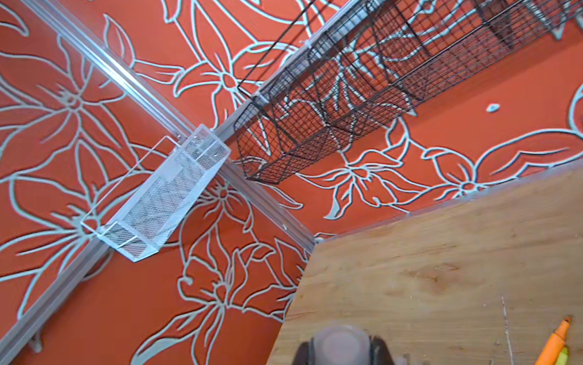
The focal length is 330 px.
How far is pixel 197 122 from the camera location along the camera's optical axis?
85.2cm

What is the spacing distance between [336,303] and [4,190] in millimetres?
640

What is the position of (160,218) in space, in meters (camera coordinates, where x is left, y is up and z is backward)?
(0.226, -0.059, -0.644)

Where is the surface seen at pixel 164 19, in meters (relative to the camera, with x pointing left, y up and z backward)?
(0.236, 0.294, -0.673)

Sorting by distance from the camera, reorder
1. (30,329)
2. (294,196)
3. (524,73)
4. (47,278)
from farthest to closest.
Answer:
(294,196)
(47,278)
(30,329)
(524,73)

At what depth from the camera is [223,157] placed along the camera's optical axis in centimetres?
75.3

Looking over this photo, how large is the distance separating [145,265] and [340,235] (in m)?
0.47

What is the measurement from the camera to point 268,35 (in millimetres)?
589

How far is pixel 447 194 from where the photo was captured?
2.168ft

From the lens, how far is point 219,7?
23.45 inches

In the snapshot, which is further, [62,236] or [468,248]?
[62,236]

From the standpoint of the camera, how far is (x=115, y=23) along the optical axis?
74.3 centimetres

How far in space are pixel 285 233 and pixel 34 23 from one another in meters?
0.71

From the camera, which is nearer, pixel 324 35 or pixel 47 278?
pixel 324 35

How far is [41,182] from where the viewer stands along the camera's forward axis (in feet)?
2.31

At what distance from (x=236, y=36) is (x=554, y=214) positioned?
0.60 m

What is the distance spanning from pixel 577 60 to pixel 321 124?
0.43 m

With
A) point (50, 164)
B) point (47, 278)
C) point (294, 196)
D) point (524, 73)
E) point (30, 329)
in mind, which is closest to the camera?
point (524, 73)

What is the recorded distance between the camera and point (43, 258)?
67.5 cm

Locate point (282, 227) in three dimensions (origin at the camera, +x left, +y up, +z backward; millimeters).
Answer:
(18, -120, -977)

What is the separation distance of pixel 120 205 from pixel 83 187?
71 millimetres

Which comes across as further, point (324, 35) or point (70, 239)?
point (70, 239)

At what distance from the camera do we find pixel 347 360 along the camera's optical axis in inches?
3.25
